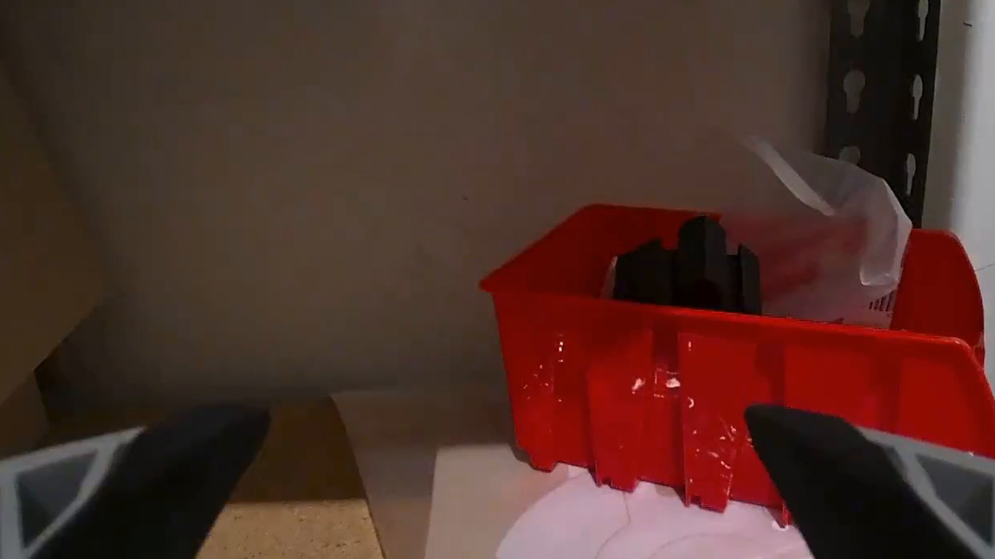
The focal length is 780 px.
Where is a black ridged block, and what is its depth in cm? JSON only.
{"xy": [690, 270], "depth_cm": 23.9}
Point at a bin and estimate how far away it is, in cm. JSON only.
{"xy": [744, 376], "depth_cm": 23.0}
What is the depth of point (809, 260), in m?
0.262
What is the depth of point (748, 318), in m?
0.223
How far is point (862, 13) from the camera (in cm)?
37.3
